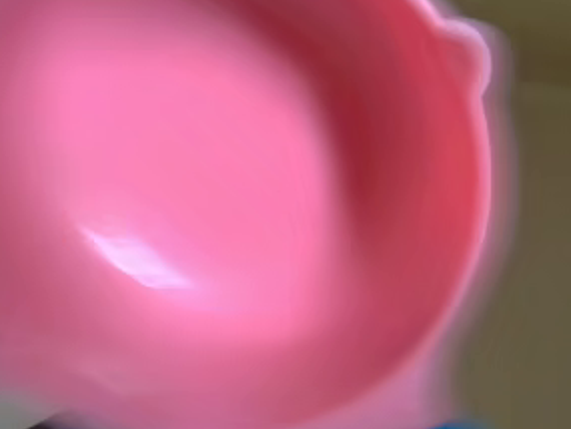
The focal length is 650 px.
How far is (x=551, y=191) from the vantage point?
2.633 feet

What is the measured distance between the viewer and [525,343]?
0.781m

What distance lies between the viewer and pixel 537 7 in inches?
25.45

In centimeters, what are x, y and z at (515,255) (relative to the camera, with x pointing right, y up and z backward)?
(29.9, -5.4, -80.9)

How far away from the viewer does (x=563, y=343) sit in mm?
759

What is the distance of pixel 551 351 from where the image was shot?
0.764m

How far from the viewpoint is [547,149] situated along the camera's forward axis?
0.815 m

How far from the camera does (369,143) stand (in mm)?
110

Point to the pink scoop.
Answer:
[207, 187]

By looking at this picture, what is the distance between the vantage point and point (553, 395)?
2.460 feet
